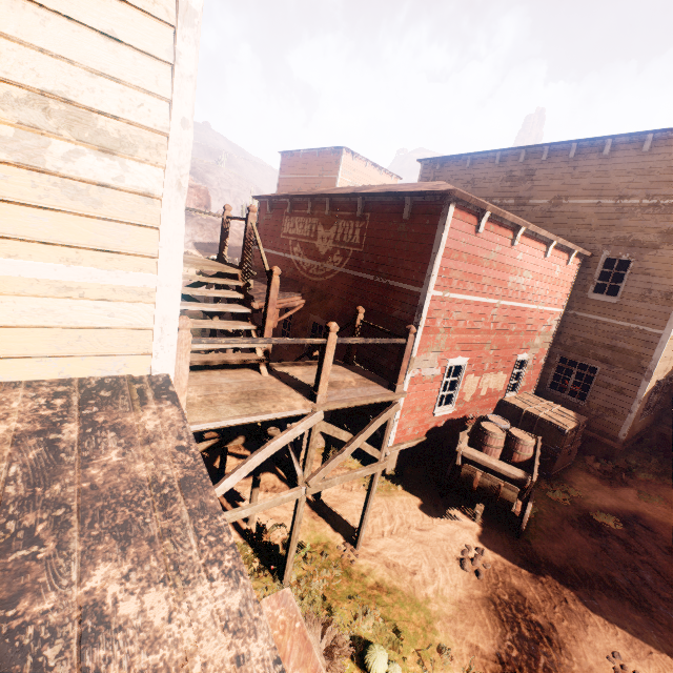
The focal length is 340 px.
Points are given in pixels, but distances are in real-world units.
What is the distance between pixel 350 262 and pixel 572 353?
9.44 meters

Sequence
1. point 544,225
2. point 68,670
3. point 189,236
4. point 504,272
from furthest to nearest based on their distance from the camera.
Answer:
point 189,236, point 544,225, point 504,272, point 68,670

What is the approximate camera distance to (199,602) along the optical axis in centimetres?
139

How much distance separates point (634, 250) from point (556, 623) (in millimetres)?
11389

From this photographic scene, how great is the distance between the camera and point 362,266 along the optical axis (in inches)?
370

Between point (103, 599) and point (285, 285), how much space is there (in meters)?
10.5

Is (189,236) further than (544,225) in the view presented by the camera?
Yes

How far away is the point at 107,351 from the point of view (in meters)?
2.55

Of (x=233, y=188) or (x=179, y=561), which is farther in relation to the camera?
(x=233, y=188)

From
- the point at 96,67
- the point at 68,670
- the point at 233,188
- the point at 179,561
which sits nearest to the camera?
the point at 68,670

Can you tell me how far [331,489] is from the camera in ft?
26.8

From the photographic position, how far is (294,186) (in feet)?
101

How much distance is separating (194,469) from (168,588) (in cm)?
67

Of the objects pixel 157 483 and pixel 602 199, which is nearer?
pixel 157 483

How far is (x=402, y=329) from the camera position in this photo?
8.22 meters

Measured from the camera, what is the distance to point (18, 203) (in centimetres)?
204

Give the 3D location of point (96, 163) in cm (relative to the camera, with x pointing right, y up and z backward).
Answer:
(-157, 113, -220)

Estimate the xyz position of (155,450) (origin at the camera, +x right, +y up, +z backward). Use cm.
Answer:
(-111, -70, -206)

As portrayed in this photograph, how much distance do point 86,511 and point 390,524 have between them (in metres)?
7.13

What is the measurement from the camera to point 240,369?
547 centimetres

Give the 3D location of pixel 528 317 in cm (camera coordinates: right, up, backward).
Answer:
(627, 64, -1100)

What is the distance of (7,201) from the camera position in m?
2.01

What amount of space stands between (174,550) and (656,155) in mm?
16076
